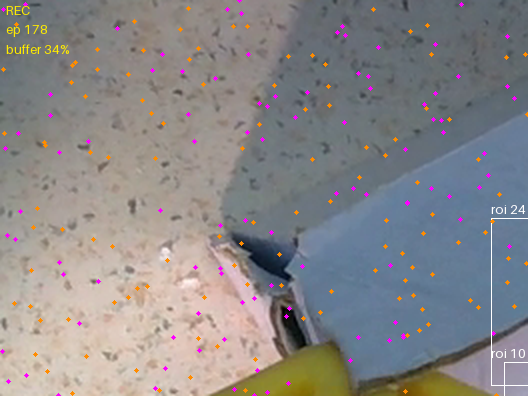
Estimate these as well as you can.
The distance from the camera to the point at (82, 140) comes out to 22.9 cm.
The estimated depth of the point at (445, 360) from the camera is 8.7 cm.
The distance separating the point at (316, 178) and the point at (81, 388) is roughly 8.8 cm.
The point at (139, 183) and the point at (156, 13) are 5.1 cm apart.
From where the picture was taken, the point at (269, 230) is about 23.0 cm away.
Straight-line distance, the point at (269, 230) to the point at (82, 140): 5.9 cm.
